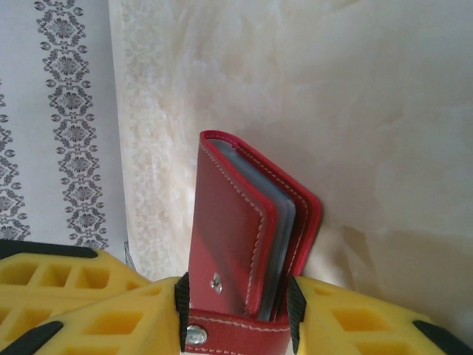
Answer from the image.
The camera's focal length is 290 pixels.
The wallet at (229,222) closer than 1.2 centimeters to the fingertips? Nope.
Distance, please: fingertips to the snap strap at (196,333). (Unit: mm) 27
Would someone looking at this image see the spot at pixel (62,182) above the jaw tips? Yep.
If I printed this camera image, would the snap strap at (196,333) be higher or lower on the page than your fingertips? Lower.
